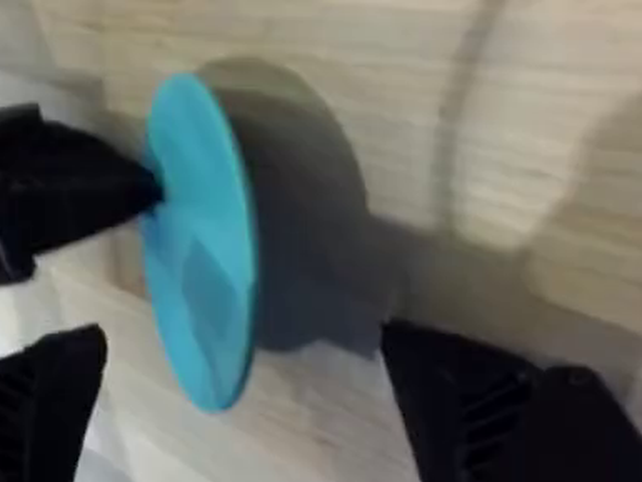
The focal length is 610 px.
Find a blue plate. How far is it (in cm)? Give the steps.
Pixel: (200, 230)
Endpoints: (200, 80), (200, 406)
Size in pixels = 406 - 80 = 326 px
Real size ≈ 10.8 cm
Depth = focal length * real size / size in pixels = 610 * 10.8 / 326 = 20.2 cm
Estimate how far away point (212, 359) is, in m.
0.200
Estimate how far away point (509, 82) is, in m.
0.153
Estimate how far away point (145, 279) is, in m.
0.284
